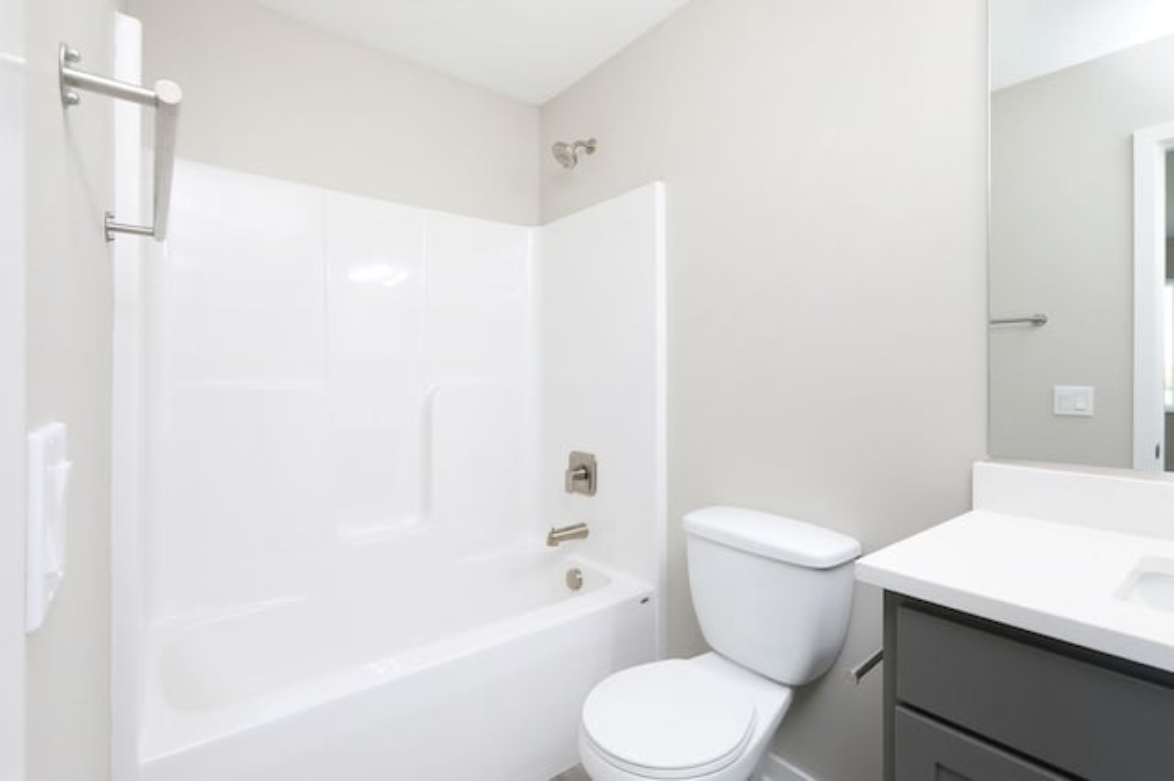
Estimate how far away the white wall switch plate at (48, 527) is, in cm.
43.1
